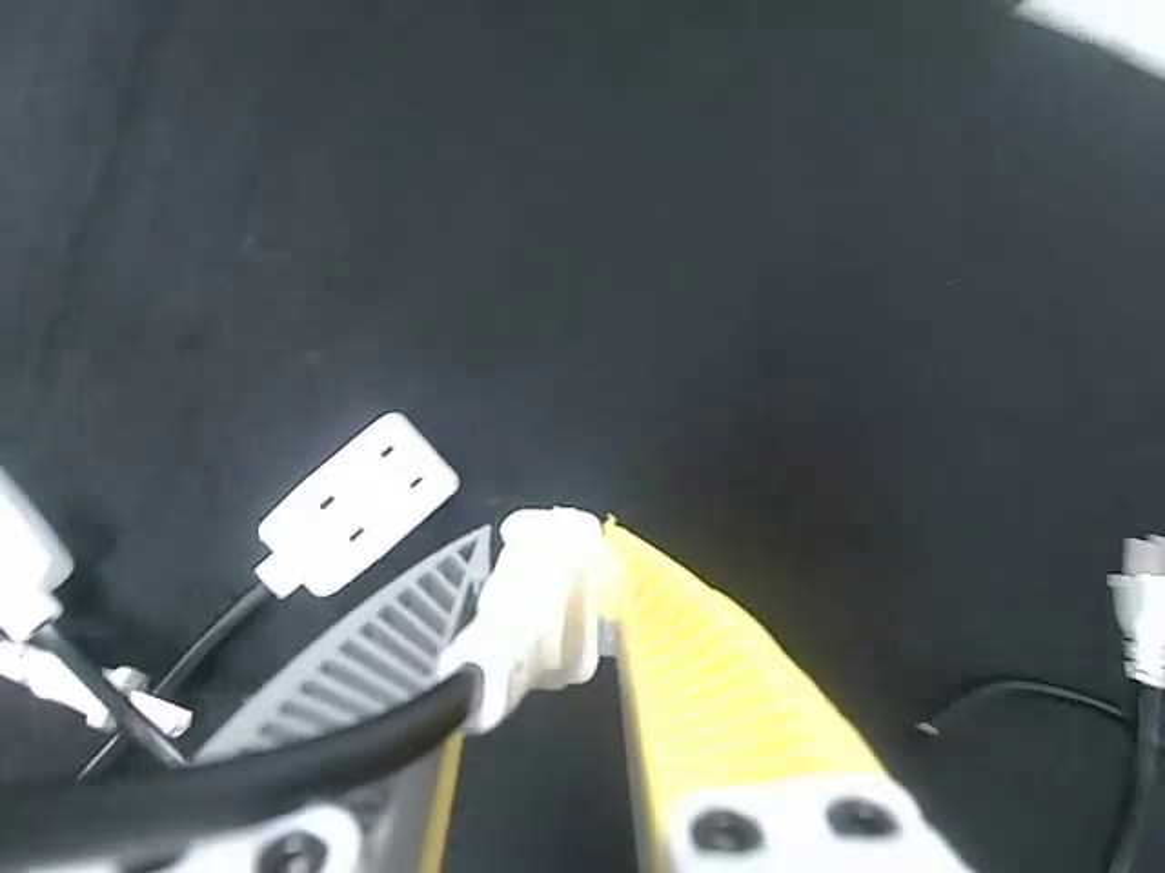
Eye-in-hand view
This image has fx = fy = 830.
With one ping from a sonar on the camera, would it pick up the echo off the white two-prong plug before the one off the white outlet socket?
Options: no | yes
yes
If the white outlet socket and the white two-prong plug traded places, would the white two-prong plug end up to the left or right of the white outlet socket?
Options: right | left
left
If the white two-prong plug were shoved straight toward the white outlet socket, which way would it slide in the camera's view, left or right?
Options: left | right
left
